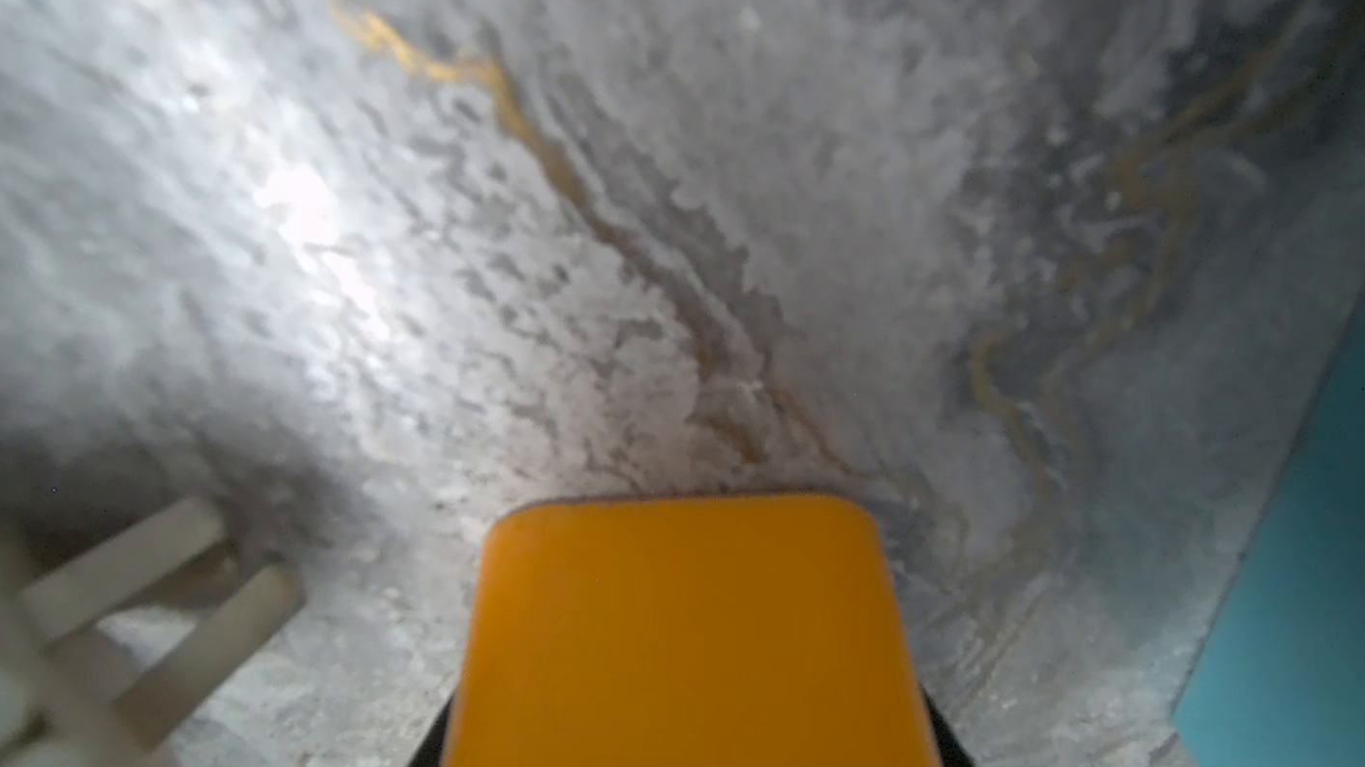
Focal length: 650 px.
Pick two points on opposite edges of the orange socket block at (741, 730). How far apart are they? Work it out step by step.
Real span ≈ 4.5 cm
Endpoints: (449, 730), (930, 730)
Span in pixels = 930 - 449 = 481 px
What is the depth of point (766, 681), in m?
0.063
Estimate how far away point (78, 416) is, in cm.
6.3
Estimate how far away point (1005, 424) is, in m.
0.077
